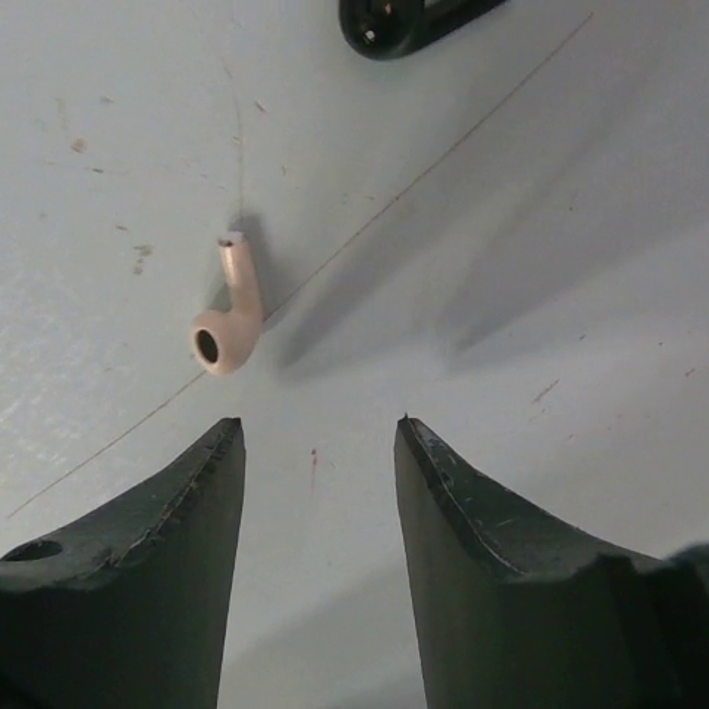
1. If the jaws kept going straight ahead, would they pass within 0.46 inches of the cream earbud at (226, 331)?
no
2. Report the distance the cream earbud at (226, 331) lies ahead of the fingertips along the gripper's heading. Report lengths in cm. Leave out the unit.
1.4
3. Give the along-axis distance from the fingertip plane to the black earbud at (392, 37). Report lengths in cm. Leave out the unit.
3.2
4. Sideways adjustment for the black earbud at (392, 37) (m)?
0.013 right
